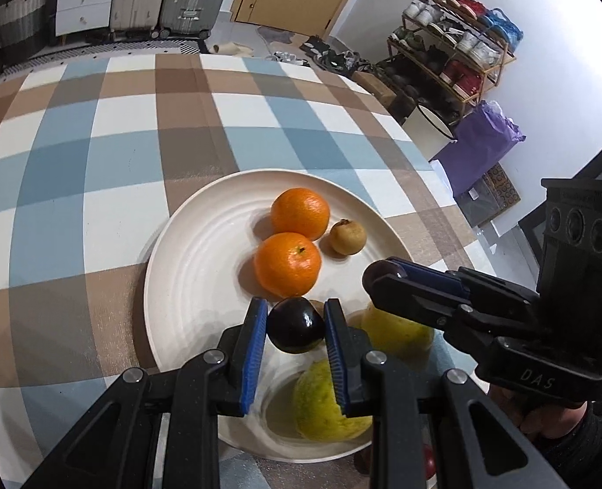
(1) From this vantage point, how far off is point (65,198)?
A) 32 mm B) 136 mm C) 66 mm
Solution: B
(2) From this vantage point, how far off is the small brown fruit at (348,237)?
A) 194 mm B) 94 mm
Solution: A
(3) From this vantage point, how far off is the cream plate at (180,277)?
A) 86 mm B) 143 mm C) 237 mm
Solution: B
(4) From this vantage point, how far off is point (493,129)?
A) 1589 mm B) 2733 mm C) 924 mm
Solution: C
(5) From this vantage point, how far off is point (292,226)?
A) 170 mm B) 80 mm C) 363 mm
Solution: A
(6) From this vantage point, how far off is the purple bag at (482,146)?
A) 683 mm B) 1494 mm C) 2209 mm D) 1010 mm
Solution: D
